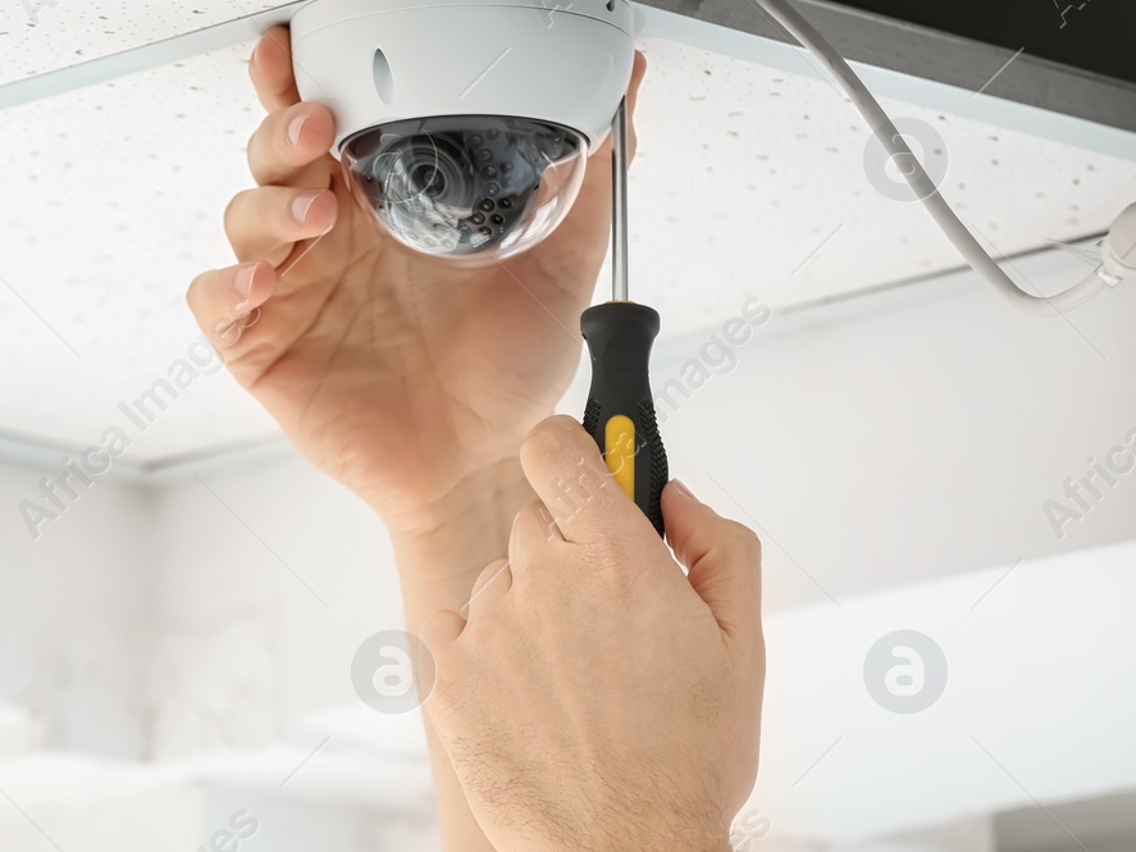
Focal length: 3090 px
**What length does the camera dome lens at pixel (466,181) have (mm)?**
Roughly 83 mm

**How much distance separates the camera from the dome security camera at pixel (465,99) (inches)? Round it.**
Roughly 42 in

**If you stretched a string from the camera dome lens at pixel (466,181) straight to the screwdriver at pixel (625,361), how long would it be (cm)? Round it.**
Roughly 8 cm

